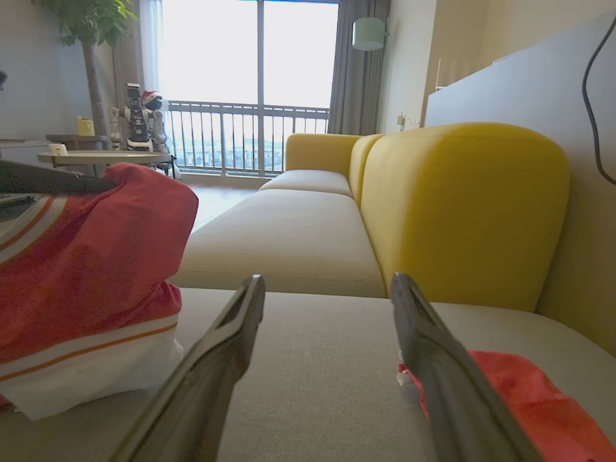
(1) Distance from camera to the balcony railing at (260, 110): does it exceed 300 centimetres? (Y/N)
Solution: Y.
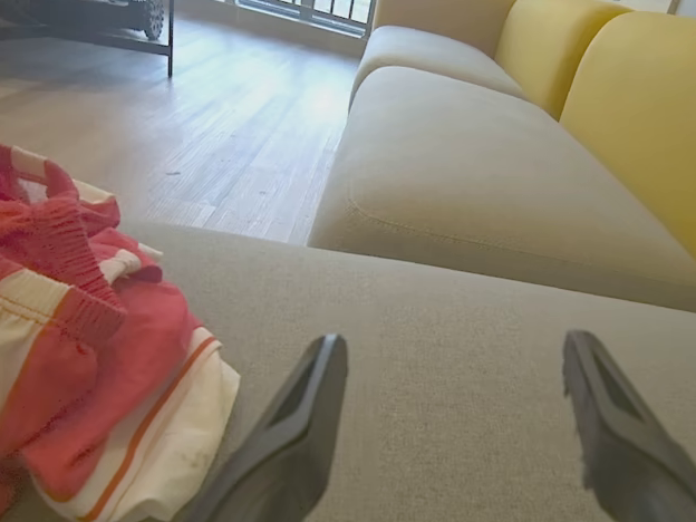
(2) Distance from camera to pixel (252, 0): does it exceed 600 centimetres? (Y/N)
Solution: N.
